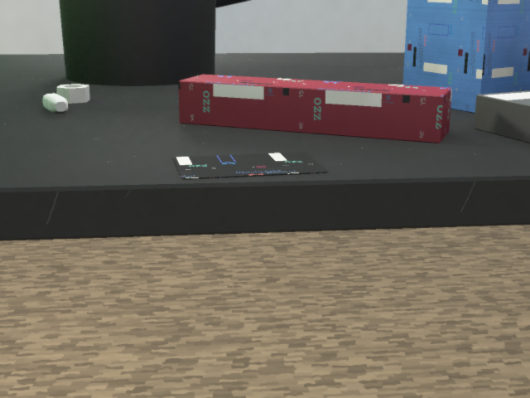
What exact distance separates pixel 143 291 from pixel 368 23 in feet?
5.689

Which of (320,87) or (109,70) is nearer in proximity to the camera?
(320,87)

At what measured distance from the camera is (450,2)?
2.185ft

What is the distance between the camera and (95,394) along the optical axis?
1.978 metres

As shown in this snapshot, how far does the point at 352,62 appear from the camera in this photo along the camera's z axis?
1.040 meters

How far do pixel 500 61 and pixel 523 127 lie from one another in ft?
0.427

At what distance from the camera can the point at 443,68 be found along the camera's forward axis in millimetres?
683

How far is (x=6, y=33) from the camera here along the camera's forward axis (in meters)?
3.422

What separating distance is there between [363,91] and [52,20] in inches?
132.11

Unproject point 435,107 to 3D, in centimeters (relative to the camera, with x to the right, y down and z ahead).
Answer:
(11.6, -6.2, 53.7)

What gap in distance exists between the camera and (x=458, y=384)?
6.686 ft

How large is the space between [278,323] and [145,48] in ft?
5.504

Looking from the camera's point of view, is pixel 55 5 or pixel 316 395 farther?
pixel 55 5

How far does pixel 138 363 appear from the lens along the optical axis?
213.5cm

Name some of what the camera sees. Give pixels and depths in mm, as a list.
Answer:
- nut [74, 93]: 697 mm
- box [317, 107]: 567 mm

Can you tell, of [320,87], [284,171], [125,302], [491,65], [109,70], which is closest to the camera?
[284,171]

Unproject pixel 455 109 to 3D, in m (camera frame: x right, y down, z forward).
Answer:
(0.164, -0.077, 0.678)

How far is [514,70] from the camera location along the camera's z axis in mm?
672
